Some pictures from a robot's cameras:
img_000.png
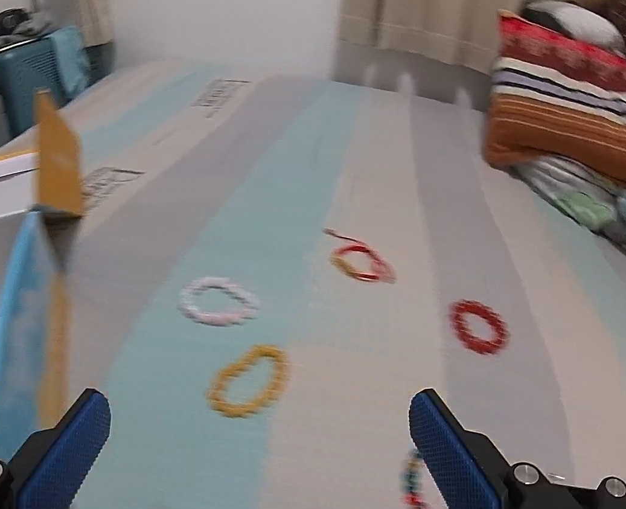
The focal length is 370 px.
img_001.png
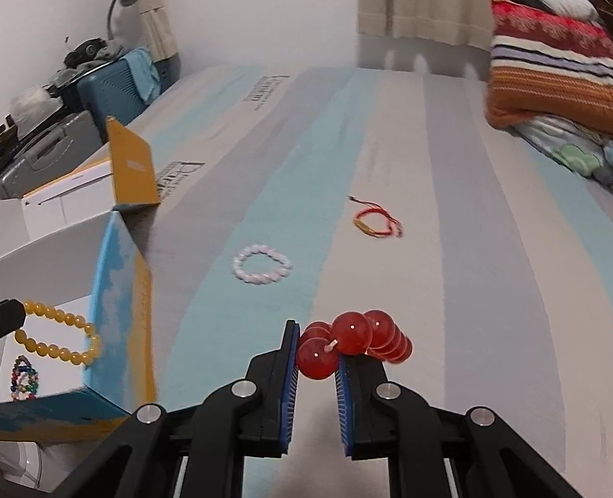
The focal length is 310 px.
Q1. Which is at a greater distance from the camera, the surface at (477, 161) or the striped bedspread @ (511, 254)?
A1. the surface at (477, 161)

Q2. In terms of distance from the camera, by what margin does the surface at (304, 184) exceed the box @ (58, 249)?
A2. ~218 mm

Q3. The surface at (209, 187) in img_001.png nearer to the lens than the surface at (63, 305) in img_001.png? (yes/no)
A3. no

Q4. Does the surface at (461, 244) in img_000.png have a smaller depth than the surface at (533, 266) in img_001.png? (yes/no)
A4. no

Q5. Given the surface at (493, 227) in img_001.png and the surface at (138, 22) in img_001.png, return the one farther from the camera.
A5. the surface at (138, 22) in img_001.png

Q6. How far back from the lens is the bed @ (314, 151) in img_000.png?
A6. ~717 mm

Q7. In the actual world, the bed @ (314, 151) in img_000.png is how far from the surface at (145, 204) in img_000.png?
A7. ~353 mm

